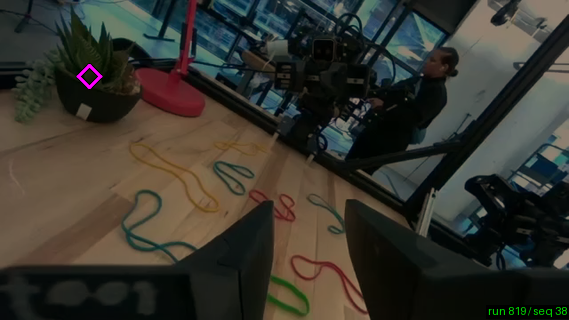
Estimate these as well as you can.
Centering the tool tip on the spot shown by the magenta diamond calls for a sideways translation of 246 millimeters to the left.
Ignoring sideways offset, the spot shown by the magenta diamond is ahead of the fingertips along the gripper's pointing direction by 258 millimeters.
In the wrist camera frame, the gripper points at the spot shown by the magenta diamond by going up.
